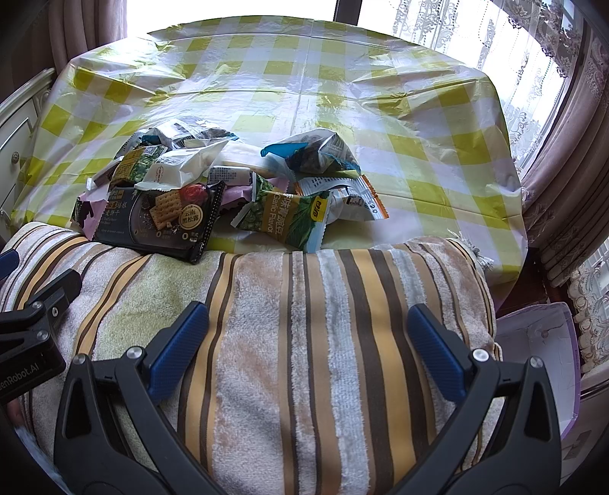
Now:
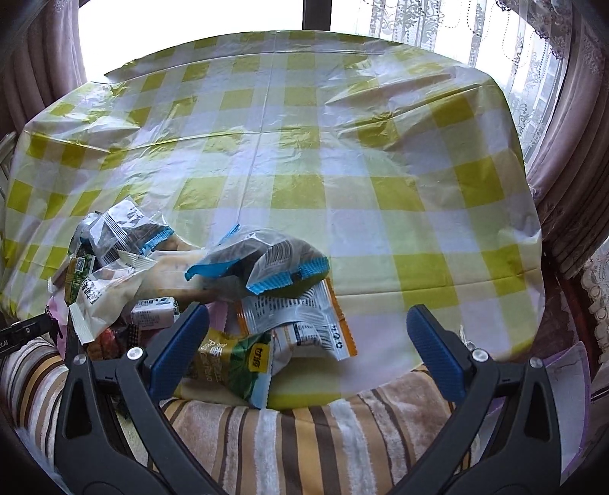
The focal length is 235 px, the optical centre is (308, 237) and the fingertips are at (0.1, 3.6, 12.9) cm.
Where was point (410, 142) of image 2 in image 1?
[419, 115]
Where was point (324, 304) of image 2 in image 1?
[361, 188]
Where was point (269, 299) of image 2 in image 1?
[323, 177]
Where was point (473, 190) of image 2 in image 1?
[466, 153]
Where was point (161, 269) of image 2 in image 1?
[234, 151]
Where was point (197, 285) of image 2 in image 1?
[266, 163]
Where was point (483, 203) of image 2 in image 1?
[473, 163]
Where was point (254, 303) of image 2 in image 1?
[310, 180]
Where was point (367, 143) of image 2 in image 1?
[385, 112]
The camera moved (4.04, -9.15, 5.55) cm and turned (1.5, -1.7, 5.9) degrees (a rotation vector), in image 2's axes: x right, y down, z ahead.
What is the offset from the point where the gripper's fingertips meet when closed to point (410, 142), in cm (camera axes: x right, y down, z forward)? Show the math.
Same point in image 1: (419, 115)
Lens distortion: too large to triangulate
Estimated depth: about 27.2 cm
Right of the camera: about 13.5 cm
Down from the camera: about -12.6 cm
Offset = (right, down, depth) - fingertips = (13.5, -12.6, 27.2) - (0.1, 3.6, 12.9) = (13.4, -16.2, 14.3) cm
Between the fingers? no
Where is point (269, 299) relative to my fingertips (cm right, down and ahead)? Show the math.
Same point in image 1: (323, 177)
Lens distortion: small
Without the rotation = (323, 177) rotated by (-1.5, 1.7, -5.9) degrees = (324, 182)
Parallax in y = 182 - 299 = -117 px
Pixels from centre = 182 - 237 = -55 px
Depth = (focal length * move down - pixels from centre * move ahead) / parallax = (235 * (-9.15) - (-55) * 5.55) / (-117) = (-2150.25 - (-305.25)) / (-117) = -1845 / (-117) = 15.8 cm
Right of the camera: about -2.7 cm
Down from the camera: about 4.3 cm
Offset = (right, down, depth) - fingertips = (-2.7, 4.3, 15.8) - (0.1, 3.6, 12.9) = (-2.8, 0.7, 2.9) cm
Between the fingers? no
